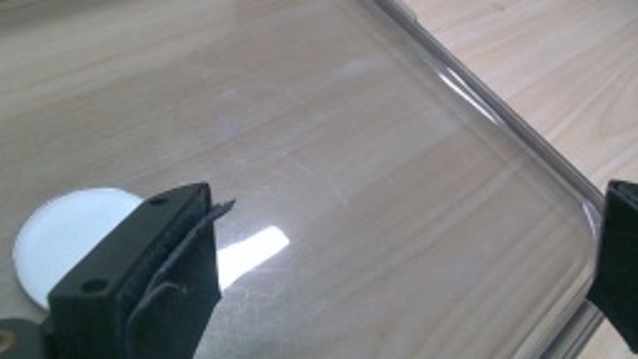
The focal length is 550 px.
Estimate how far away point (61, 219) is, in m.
0.136
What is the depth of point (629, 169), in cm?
22.9
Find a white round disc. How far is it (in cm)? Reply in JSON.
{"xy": [71, 224], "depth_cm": 13.6}
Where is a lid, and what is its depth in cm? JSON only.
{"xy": [156, 66], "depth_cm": 18.1}
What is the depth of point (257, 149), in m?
0.174
